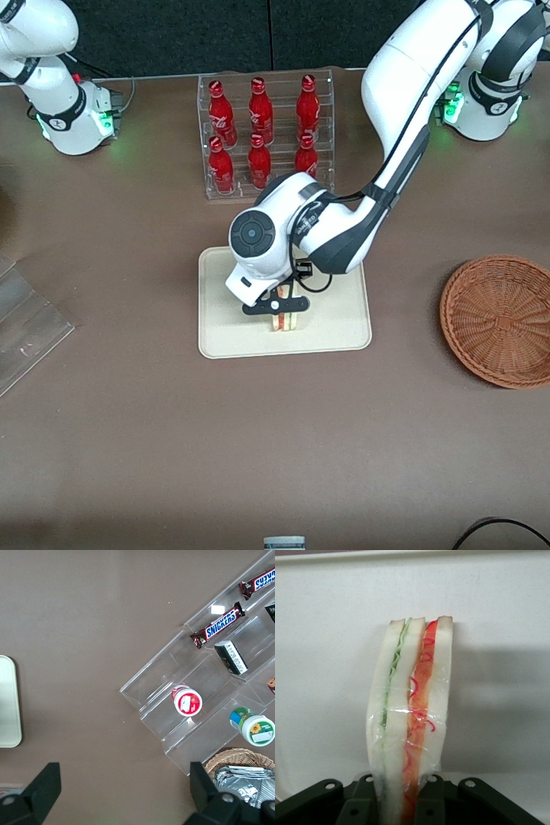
Prompt: I'd like to know the distance between the sandwich at column 409, row 704 and the spot at column 387, row 674. Roughly is fine.
Response: 3 centimetres or so.

Prompt: I'd like to know the distance between the spot at column 347, row 692 and the tray at column 523, row 722. Roughly is fine.
Response: 17 centimetres or so.

Prompt: I'd like to know the distance between the spot at column 432, row 698 and the spot at column 334, row 764. Roughly is fine.
Response: 18 centimetres or so.

Prompt: I'd like to know the distance between the spot at column 408, row 757 and the spot at column 398, row 717. Roughly is fine.
Response: 2 centimetres or so.

Prompt: Guess how far the sandwich at column 409, row 704 is from the lens. Roughly is fine.
Response: 13 centimetres from the camera.

Prompt: What is the depth value of the tray at column 523, row 722? Roughly is fine.
Response: Its depth is about 20 centimetres.

Prompt: Depth estimate for the spot at column 387, row 674, please. Roughly is fine.
Response: That's 14 centimetres.

Prompt: Let me know the depth of the spot at column 432, row 698. Roughly is fine.
Response: It's about 13 centimetres away.

